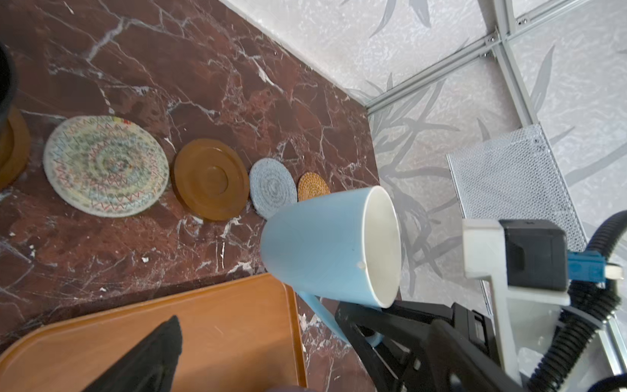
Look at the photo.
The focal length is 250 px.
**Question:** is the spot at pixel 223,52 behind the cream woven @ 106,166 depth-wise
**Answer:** yep

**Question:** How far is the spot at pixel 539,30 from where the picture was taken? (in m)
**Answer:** 0.627 m

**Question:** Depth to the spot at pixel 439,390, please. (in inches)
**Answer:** 3.5 in

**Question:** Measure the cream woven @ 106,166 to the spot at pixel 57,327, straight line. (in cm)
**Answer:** 13.9 cm

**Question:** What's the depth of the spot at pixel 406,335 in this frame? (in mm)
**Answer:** 175 mm

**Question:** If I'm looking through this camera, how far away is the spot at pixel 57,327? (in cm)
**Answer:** 20.0 cm

